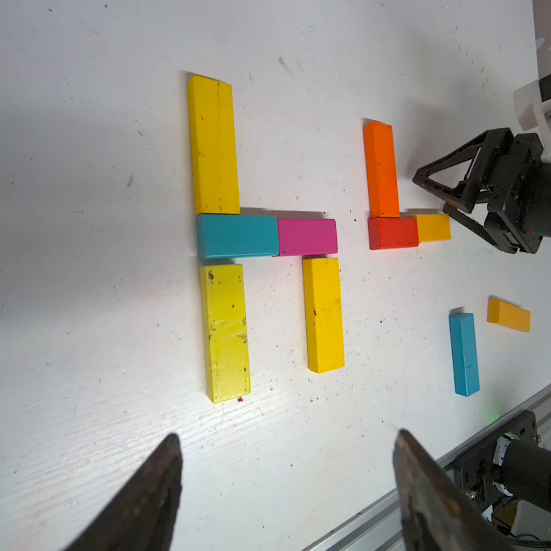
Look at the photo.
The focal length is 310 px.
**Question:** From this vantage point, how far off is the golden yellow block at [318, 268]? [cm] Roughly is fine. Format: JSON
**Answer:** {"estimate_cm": 26}

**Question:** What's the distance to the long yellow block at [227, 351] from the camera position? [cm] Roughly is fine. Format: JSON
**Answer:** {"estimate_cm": 21}

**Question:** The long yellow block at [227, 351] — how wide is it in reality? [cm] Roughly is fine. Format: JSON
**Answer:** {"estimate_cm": 3}

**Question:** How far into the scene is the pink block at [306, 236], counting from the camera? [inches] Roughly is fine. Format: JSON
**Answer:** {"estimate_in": 10}

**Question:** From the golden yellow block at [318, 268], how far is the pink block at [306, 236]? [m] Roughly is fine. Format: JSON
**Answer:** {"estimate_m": 0.03}

